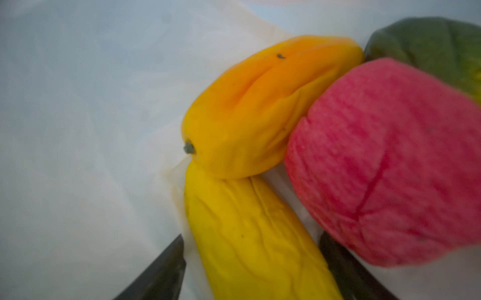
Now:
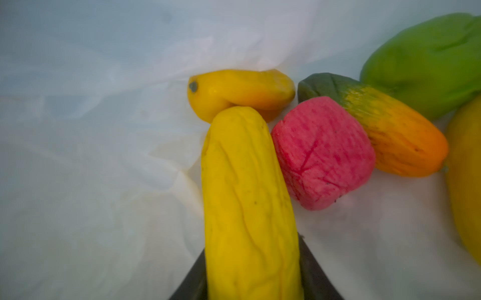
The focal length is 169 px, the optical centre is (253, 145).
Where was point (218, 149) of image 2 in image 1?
moved
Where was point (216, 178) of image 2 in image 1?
moved
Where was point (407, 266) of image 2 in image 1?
out of view
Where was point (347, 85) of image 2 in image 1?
moved
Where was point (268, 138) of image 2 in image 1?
moved
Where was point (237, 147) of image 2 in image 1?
moved
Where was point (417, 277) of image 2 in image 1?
out of view
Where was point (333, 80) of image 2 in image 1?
moved
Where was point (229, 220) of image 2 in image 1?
moved
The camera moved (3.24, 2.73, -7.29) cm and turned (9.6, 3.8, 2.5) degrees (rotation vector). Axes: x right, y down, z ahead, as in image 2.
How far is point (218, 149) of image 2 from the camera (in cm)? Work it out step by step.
Match in image 1: it moved, so can't triangulate
Depth by eye ≈ 7.8 cm
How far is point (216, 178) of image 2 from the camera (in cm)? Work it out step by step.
Match in image 1: it moved, so can't triangulate
Depth by eye ≈ 7.2 cm
